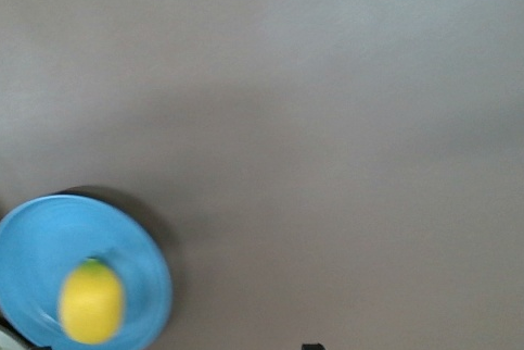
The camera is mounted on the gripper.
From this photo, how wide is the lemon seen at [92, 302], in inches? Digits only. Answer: 2.6
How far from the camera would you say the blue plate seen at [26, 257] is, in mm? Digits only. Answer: 467
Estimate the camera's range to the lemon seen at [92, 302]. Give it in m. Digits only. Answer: 0.417
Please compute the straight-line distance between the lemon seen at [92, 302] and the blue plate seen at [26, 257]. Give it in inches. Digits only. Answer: 4.2
